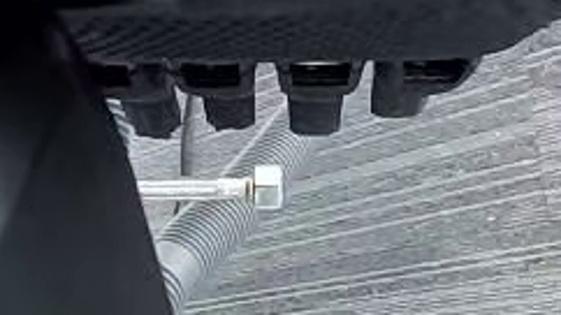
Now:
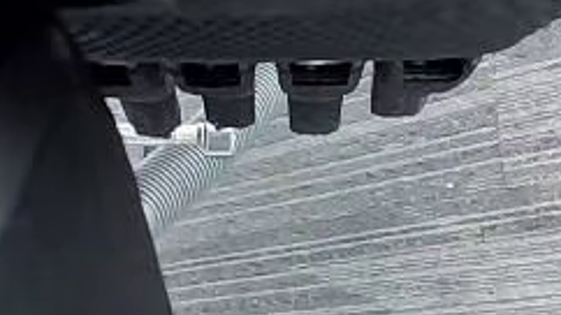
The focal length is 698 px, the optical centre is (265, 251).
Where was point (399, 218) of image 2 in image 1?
[439, 252]
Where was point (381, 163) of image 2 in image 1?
[419, 196]
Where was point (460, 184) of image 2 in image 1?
[501, 217]
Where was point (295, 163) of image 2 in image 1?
[331, 197]
